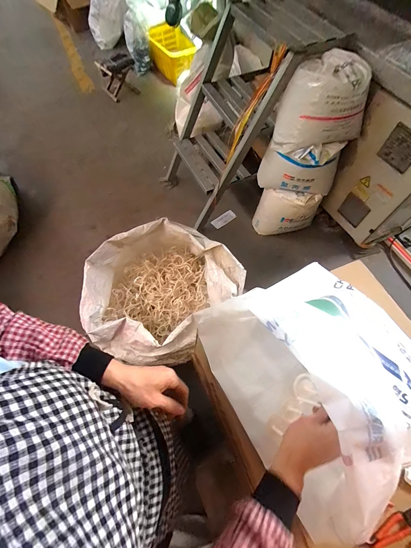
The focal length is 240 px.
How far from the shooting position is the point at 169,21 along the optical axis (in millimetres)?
1169

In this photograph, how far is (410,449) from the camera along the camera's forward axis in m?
0.410

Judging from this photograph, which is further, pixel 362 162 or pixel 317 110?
pixel 362 162

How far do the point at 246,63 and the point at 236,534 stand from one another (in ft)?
5.325

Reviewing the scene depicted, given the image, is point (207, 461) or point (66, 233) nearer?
point (207, 461)

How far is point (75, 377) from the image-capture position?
0.304m

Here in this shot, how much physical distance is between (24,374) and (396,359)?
65.8 cm

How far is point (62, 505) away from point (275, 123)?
3.953 feet

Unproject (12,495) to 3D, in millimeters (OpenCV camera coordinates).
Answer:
(-139, 160, 177)

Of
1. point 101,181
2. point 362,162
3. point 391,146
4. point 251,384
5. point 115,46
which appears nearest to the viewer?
point 251,384

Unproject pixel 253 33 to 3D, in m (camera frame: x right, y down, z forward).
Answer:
(0.203, -1.030, 1.046)

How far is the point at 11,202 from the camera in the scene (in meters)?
1.339

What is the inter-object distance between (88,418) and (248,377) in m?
0.390

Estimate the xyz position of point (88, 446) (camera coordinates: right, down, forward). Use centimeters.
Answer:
(-11.5, 17.0, 24.1)

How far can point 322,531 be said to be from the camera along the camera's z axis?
0.434 m

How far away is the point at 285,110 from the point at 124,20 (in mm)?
908

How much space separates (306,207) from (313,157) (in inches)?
14.24

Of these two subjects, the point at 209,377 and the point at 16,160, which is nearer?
the point at 209,377

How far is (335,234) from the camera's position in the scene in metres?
1.500

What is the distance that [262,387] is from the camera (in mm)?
562

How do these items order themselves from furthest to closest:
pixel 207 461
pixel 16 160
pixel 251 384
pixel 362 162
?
pixel 16 160
pixel 207 461
pixel 362 162
pixel 251 384

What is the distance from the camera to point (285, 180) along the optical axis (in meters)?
1.226

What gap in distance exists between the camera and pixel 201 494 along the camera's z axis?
111.1cm
